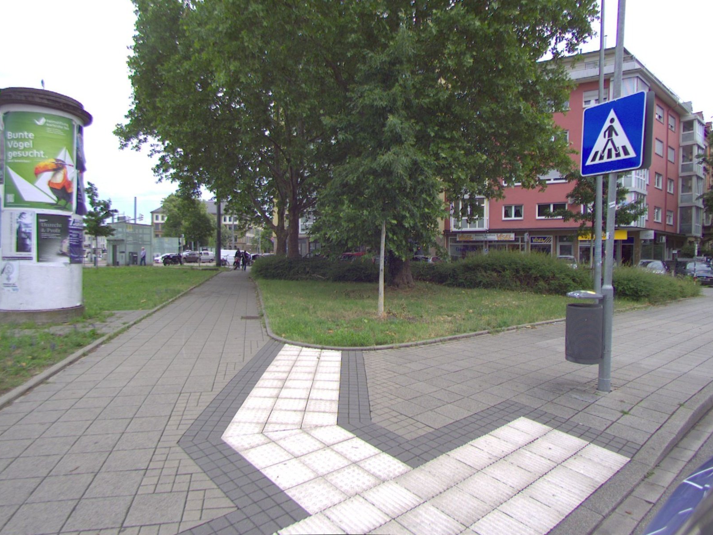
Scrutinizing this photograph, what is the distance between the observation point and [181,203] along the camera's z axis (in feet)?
78.9

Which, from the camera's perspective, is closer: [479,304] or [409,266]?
[479,304]

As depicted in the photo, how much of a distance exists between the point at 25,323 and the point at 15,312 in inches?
12.4

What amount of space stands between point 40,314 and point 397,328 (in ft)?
21.1

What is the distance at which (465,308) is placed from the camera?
11516mm

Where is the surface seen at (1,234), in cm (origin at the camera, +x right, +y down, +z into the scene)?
(-641, -57, 778)

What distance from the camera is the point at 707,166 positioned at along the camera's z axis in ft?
147

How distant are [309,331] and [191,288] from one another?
425 inches

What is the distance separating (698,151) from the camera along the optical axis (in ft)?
141

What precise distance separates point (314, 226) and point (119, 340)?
32.5ft

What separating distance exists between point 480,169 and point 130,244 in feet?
130

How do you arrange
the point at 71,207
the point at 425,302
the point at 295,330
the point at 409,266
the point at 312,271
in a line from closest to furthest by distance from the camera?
the point at 295,330, the point at 71,207, the point at 425,302, the point at 409,266, the point at 312,271

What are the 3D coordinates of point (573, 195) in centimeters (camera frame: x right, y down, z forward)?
(878, -279, 1820)

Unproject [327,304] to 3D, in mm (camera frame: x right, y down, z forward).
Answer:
(-756, 928, 11640)

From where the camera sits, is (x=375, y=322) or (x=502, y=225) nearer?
(x=375, y=322)

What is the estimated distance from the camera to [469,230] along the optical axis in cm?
4040

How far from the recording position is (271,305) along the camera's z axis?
10.9 metres

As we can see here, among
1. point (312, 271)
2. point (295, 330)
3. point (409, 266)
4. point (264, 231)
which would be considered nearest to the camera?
point (295, 330)

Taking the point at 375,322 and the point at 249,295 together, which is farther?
the point at 249,295

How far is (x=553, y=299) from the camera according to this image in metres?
14.3

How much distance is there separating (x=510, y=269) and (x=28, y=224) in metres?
15.5

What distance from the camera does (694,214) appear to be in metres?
43.3

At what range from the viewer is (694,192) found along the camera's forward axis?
43387 mm
